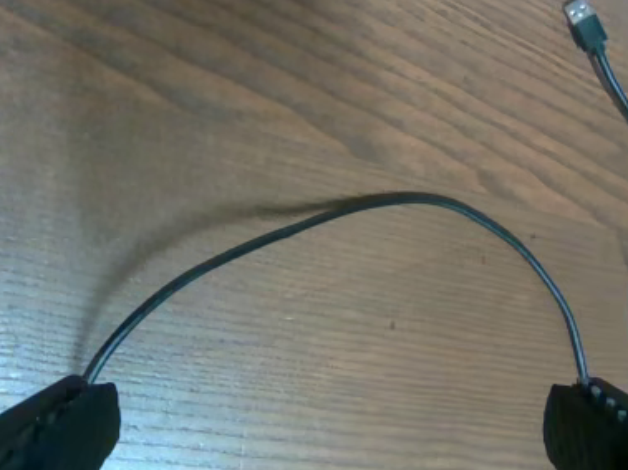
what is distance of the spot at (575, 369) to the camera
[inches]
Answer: 13.1 in
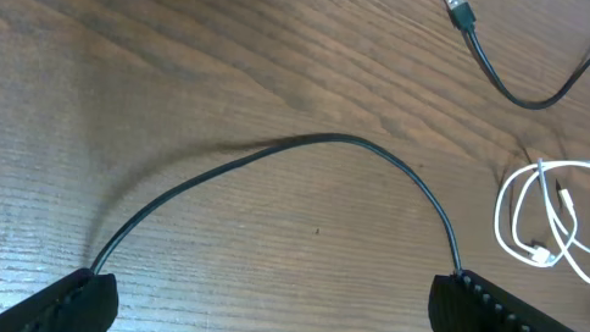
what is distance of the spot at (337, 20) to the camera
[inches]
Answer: 11.0 in
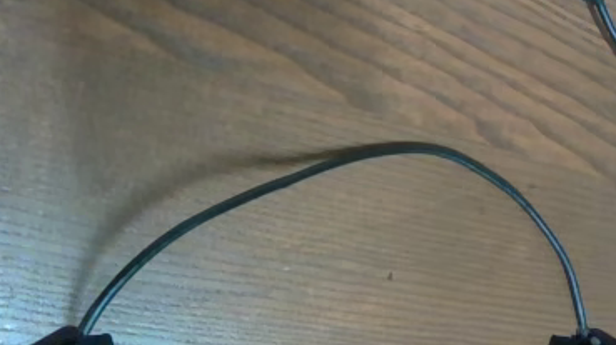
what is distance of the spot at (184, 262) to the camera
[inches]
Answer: 9.4 in
